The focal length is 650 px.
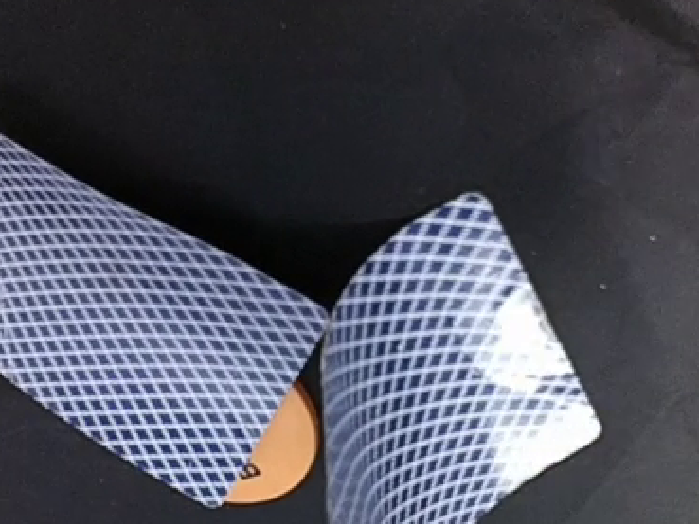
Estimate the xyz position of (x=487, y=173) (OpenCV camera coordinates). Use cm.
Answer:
(2.3, -1.5, 10.8)

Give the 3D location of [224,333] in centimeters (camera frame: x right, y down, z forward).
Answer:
(-2.4, 1.3, 12.0)

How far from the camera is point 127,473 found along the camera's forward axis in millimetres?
155

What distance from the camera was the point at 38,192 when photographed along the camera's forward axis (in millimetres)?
118

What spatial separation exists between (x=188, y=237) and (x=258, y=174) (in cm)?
1.8

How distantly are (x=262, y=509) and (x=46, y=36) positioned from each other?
118 mm

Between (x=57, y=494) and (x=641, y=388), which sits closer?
(x=641, y=388)

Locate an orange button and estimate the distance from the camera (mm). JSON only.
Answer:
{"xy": [283, 449], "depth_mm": 138}

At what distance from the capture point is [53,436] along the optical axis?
15.4 cm

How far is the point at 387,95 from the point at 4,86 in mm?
78

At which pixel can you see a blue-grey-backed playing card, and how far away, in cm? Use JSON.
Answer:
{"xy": [451, 392], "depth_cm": 11.2}

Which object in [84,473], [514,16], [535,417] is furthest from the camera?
[84,473]

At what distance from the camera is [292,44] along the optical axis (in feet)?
0.344

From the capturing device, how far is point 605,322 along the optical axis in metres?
0.115

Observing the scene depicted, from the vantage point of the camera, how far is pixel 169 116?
114 millimetres

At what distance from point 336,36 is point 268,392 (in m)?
0.067

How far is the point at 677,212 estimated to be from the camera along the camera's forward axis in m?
0.104

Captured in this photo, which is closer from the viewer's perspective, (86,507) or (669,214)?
(669,214)

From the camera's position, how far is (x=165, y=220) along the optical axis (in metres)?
0.122
